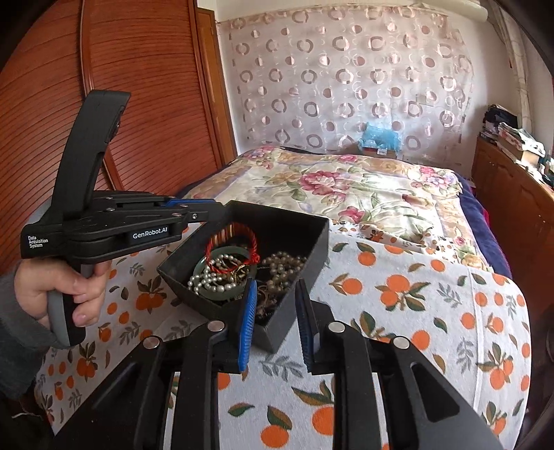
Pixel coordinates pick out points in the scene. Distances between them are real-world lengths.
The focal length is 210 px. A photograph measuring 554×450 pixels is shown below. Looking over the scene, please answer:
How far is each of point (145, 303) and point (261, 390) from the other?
17.5 cm

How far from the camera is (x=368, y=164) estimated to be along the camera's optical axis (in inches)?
43.46

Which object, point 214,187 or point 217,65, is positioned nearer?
point 214,187

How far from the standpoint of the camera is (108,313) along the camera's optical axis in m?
0.208

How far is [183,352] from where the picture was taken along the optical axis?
0.063 metres

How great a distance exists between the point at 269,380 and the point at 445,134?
6.779 ft

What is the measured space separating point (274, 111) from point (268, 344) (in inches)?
83.25

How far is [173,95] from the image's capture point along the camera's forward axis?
0.838m

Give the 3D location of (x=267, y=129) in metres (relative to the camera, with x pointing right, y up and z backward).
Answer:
(-0.084, 1.058, -1.981)

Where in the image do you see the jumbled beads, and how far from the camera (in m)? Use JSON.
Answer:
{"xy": [280, 263], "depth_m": 0.220}

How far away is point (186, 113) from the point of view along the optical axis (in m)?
0.965

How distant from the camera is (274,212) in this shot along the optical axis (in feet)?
0.758

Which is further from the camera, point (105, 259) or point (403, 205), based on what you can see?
point (403, 205)

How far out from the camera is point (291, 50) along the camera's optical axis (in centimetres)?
137.2

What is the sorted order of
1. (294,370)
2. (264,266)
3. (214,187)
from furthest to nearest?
(214,187) → (264,266) → (294,370)

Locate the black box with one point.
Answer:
[313, 242]

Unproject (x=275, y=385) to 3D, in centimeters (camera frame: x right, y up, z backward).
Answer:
(0.0, -12.3, -14.1)

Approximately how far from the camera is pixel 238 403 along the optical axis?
5.14 inches

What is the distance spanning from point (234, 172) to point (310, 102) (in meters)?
1.133
